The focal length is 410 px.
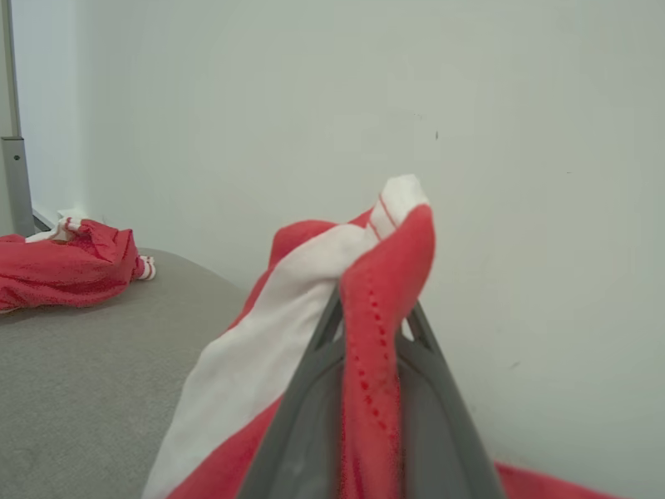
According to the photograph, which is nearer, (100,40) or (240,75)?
(240,75)

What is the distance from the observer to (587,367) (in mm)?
423

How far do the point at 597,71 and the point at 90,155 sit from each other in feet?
3.723

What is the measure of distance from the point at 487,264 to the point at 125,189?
0.876 m

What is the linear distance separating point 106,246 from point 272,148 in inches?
12.75

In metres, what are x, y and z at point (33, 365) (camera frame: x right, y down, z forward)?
(-0.251, 0.099, 0.364)

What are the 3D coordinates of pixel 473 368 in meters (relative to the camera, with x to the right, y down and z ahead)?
(0.189, 0.159, 0.515)

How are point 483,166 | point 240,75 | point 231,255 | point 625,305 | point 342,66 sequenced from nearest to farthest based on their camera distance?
point 625,305
point 483,166
point 342,66
point 240,75
point 231,255

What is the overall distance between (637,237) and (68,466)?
520 millimetres

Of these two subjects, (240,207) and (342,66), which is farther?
(240,207)

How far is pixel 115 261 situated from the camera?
443mm

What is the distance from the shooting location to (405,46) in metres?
0.520

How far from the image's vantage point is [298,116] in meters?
0.650

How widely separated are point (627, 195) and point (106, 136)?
1.080 meters

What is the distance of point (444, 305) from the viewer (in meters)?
0.531

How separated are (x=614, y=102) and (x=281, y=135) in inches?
18.52

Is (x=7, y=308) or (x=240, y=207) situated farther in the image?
(x=240, y=207)

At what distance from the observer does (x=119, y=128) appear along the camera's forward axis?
3.277 ft

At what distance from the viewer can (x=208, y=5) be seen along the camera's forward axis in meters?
0.747

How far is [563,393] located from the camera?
444 mm

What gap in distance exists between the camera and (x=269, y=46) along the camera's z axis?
2.193 ft

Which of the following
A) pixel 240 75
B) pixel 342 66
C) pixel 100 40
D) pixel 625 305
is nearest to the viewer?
pixel 625 305

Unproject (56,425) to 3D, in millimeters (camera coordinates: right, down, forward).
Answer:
(-198, 127, 305)
